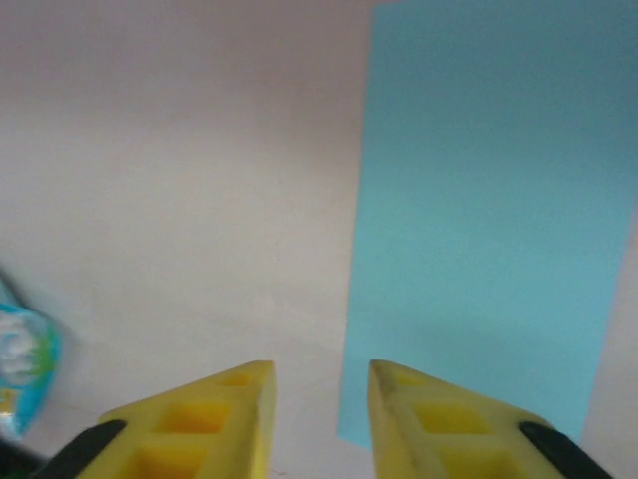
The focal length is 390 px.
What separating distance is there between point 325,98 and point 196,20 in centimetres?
7.3

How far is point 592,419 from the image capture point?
155 millimetres

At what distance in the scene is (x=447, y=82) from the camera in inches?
5.86

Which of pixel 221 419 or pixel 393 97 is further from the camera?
pixel 393 97

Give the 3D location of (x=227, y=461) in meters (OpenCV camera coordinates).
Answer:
(-0.013, 0.031, 0.055)

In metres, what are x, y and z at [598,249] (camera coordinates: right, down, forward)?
(0.104, 0.004, 0.143)

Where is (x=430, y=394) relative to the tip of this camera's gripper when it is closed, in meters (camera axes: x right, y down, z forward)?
(0.020, -0.005, -0.021)

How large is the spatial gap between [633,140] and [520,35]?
5.3 centimetres

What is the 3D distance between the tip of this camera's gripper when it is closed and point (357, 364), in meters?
0.097

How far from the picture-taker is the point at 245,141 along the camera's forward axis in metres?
0.182

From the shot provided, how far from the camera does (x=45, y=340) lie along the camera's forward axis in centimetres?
23.7

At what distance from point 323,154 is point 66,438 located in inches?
10.87

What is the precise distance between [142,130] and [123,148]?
0.054ft

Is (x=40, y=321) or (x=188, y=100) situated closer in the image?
(x=188, y=100)

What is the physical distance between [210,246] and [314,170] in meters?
0.069

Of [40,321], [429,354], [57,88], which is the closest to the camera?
[429,354]

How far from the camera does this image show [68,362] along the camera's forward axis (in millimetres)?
257

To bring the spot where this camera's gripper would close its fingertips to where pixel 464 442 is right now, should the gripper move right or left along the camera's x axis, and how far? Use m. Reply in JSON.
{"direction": "right", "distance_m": 0.021}

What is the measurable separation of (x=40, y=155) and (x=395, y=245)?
0.696ft

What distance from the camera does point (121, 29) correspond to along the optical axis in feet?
0.634

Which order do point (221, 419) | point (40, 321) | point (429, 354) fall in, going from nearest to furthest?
1. point (221, 419)
2. point (429, 354)
3. point (40, 321)

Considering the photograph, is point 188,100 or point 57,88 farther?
point 57,88

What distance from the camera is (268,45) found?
170 millimetres

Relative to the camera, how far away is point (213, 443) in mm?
59

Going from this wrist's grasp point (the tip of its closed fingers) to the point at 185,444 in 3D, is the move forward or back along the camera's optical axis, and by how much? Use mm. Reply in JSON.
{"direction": "back", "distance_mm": 35}

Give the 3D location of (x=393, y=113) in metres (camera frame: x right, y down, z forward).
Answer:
(0.031, -0.051, 0.158)

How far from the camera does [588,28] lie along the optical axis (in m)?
0.131
